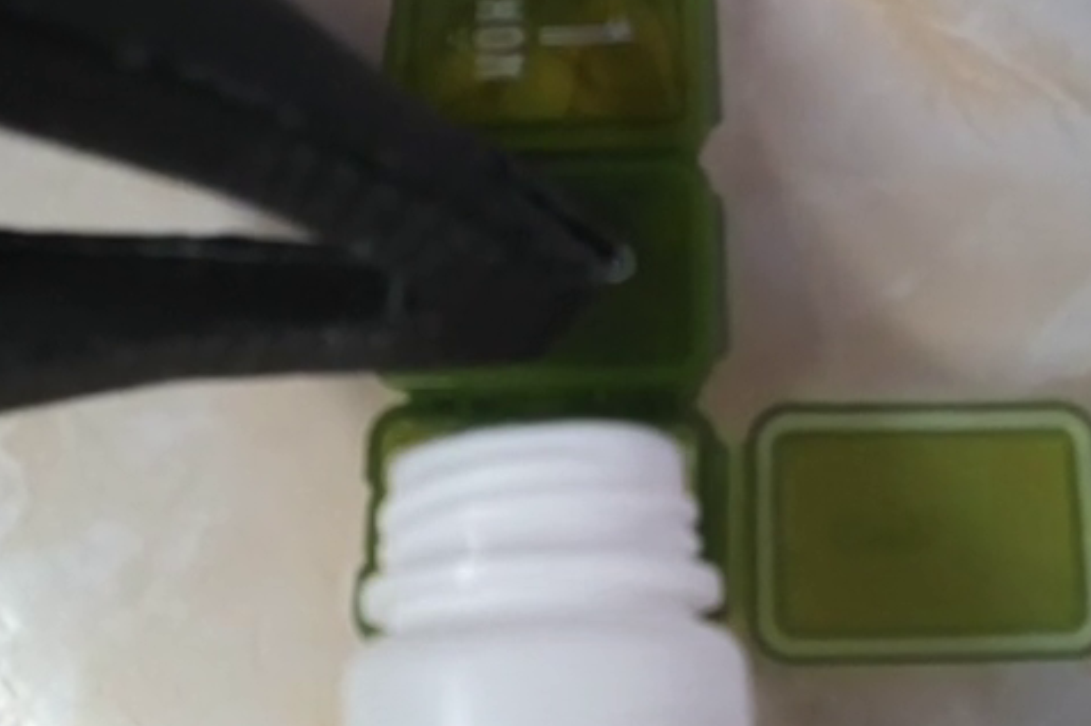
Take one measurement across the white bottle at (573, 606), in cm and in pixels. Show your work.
Physical span ≈ 2.8 cm
Edges: (363, 606), (716, 606)
Span in pixels = 716 − 363 = 353 px
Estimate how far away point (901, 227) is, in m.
0.156
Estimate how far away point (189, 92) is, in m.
0.068
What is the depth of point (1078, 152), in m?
0.156
